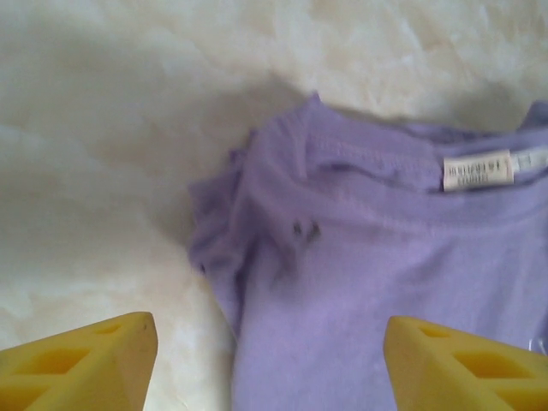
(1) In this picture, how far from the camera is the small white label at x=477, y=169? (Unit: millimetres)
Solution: about 183 mm
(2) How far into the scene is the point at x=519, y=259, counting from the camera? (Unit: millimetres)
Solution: about 185 mm
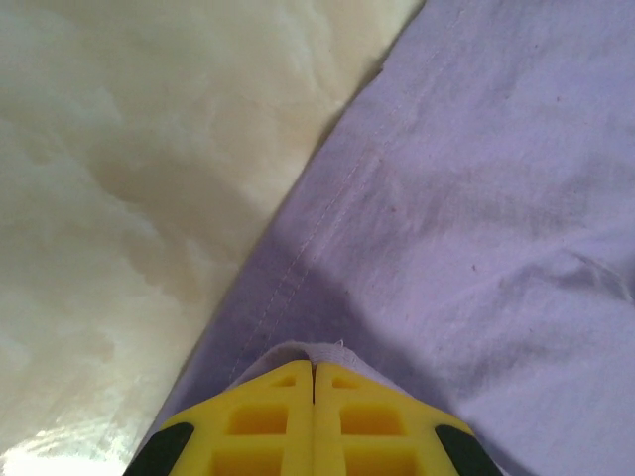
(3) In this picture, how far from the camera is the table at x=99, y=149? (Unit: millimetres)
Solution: about 110 mm
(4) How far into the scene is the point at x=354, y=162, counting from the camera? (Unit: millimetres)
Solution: about 150 mm
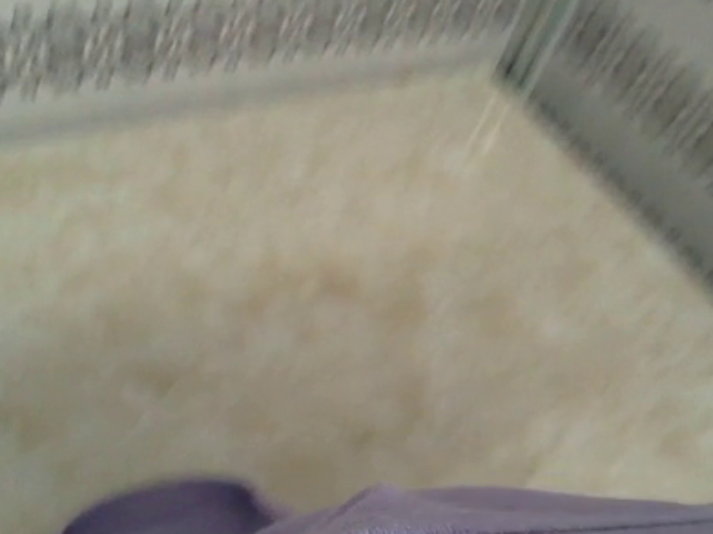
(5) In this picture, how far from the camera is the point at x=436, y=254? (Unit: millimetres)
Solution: about 617 mm
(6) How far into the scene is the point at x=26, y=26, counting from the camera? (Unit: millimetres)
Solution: about 527 mm
